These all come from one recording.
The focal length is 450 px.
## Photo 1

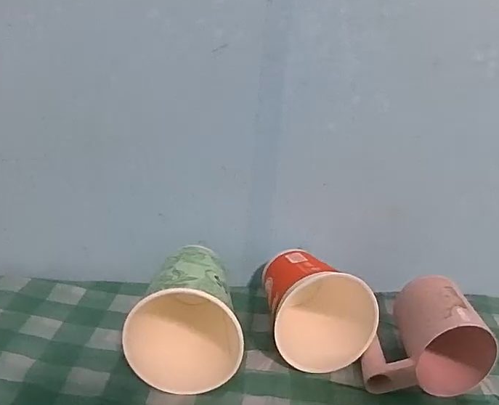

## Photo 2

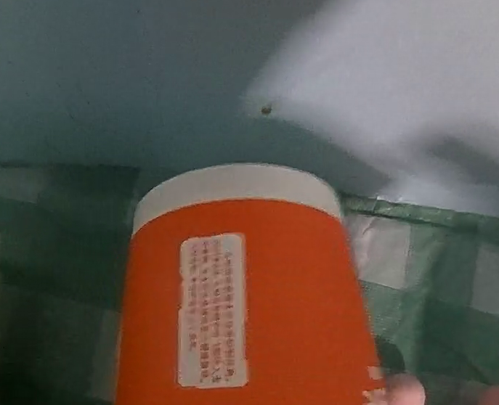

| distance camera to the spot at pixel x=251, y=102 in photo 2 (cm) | 11 |
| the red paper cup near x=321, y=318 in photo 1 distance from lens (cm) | 37 |
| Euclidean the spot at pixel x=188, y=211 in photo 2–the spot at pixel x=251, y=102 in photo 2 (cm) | 3 |
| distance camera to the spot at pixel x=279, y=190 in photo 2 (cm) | 10 |
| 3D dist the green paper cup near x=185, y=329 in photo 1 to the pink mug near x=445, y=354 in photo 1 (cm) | 23 |
